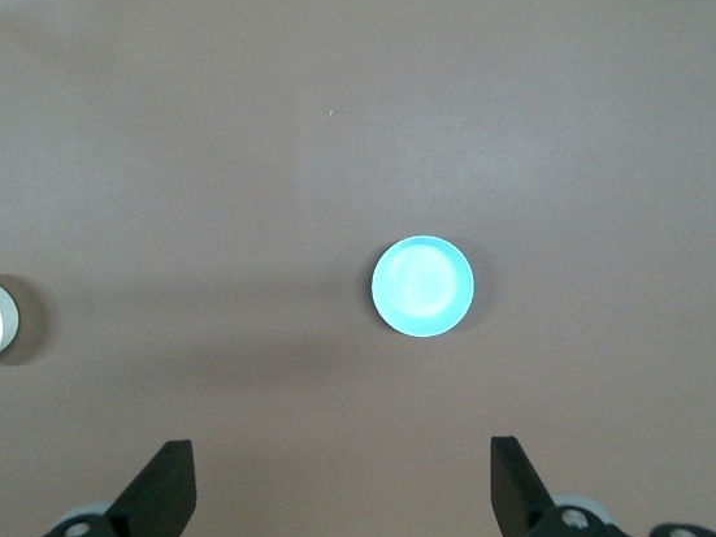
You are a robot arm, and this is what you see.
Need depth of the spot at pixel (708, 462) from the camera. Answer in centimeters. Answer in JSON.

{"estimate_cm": 64.1}

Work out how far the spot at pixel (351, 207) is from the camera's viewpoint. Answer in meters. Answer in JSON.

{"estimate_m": 0.628}

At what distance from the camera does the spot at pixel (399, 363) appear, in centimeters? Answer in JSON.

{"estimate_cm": 64.9}

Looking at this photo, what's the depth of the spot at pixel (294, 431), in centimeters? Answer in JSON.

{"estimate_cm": 66.8}

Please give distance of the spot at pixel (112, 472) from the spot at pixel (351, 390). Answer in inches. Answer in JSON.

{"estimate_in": 13.6}

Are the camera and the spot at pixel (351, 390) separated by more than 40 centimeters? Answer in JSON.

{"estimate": true}

